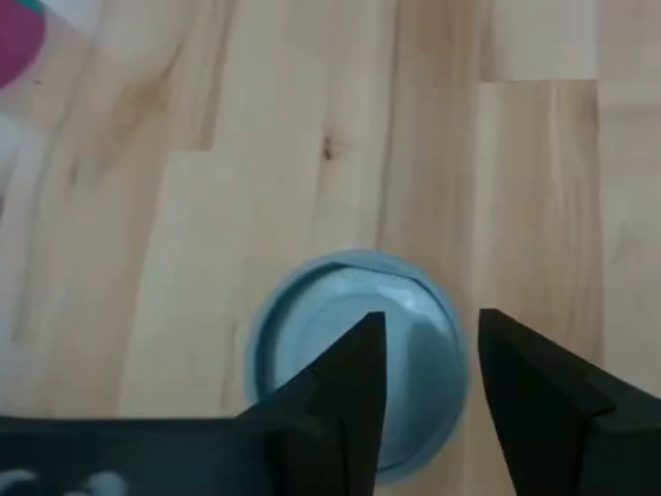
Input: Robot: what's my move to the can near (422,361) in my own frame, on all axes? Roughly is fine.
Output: 1 mm left, then 16 mm down, then 11 mm forward
